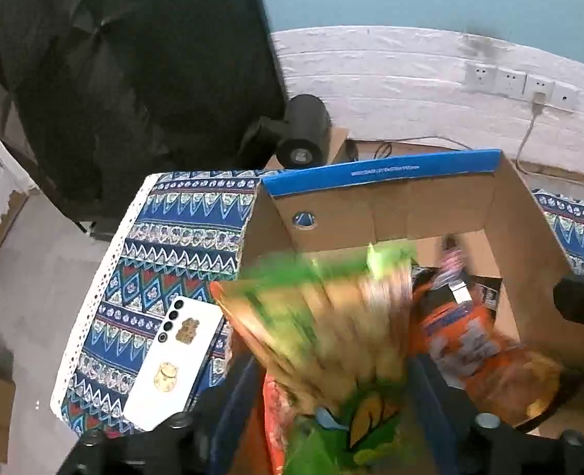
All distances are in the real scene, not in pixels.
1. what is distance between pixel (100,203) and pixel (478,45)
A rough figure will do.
947 mm
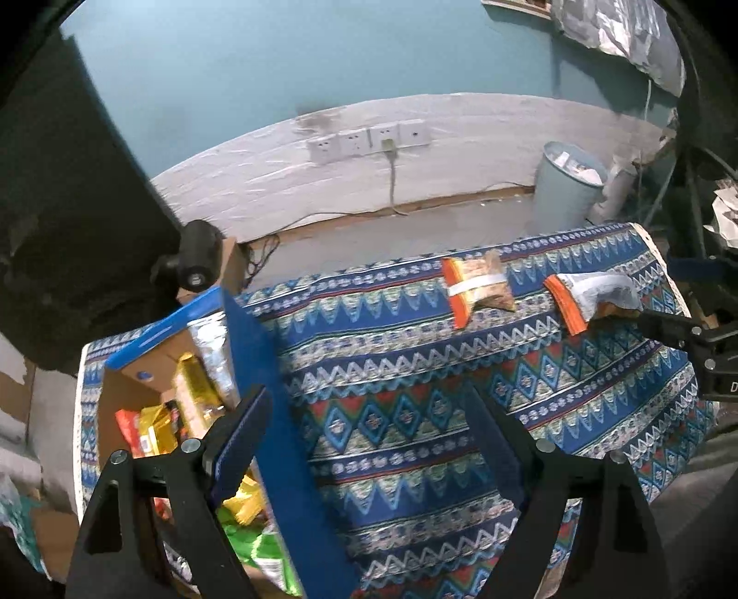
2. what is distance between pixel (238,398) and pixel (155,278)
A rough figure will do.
715 mm
